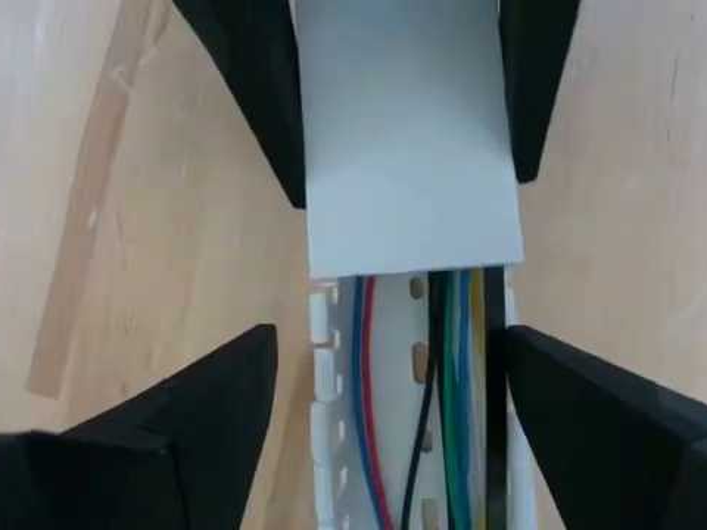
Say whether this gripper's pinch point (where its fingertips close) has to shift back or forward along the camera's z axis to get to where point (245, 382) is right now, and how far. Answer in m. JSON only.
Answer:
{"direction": "back", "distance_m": 0.028}

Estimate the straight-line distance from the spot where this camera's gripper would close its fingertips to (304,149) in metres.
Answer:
0.056

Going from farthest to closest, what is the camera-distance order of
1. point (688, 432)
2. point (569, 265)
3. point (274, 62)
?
point (569, 265) > point (274, 62) > point (688, 432)

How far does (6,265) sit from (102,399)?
0.066 metres

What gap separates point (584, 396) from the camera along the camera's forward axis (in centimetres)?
7.7

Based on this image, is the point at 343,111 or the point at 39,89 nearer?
the point at 343,111

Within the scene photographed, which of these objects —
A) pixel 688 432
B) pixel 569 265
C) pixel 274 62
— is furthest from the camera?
pixel 569 265

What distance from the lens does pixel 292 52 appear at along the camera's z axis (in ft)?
0.383

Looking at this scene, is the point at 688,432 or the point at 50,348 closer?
the point at 688,432

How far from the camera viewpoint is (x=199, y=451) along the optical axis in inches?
2.50

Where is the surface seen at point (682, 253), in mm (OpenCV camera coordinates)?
(110, -4, 162)

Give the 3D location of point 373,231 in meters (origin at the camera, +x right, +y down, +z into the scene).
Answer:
(0.005, -0.008, 0.121)

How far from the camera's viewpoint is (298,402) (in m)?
0.167

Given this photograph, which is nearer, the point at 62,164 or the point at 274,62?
the point at 274,62

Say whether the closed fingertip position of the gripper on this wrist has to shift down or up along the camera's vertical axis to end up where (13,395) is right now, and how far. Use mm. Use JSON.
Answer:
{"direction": "down", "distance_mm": 29}

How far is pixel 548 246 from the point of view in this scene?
165 mm

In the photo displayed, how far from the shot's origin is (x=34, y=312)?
17.8 cm

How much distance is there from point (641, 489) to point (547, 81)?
0.085 m

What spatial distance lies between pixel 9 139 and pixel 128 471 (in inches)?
7.72

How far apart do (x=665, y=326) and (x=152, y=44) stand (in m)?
0.215

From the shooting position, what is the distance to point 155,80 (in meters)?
0.185

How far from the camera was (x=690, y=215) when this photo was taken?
0.535ft

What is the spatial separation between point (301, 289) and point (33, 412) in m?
0.111

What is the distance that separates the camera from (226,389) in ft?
0.241

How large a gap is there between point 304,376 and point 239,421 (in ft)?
0.292

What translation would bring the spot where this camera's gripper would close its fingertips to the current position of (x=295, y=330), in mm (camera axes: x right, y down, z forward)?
(-28, 3, 60)

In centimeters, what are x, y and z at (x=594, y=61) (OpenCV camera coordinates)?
(8.6, -7.3, 17.3)
